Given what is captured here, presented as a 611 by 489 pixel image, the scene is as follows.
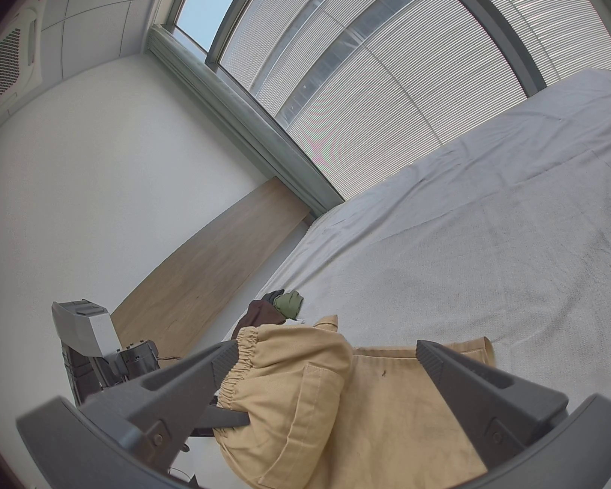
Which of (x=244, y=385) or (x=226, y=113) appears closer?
(x=244, y=385)

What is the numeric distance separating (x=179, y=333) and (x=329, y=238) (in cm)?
84.9

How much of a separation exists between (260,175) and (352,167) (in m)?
0.696

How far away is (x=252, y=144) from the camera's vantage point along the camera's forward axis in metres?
1.319

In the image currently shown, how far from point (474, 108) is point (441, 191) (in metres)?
0.715

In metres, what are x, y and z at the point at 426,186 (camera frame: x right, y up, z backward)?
(0.387, 0.190, -0.544)

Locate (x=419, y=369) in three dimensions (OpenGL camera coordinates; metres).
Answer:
(0.137, -0.155, -0.188)

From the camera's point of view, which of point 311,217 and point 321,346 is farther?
point 311,217

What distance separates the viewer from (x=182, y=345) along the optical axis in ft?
2.574

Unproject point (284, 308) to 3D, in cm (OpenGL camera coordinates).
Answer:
(-6.4, -19.0, -56.4)

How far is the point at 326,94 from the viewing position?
39.43 inches

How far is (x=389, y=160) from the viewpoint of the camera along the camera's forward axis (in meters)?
1.052

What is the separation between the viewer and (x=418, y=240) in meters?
0.382

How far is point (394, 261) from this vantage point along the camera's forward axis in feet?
1.311

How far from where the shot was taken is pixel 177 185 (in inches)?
42.44

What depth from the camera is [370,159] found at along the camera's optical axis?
1115 mm

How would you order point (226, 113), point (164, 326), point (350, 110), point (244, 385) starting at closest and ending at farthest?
point (244, 385) < point (164, 326) < point (350, 110) < point (226, 113)

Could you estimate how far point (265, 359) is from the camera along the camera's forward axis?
0.170 m

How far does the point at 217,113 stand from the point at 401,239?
5.204ft

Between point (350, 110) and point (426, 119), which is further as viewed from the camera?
point (350, 110)

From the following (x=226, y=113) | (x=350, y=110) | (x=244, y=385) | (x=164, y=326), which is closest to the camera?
(x=244, y=385)

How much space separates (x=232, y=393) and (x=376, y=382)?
7.41 inches

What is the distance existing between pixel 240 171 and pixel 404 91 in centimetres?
118.2
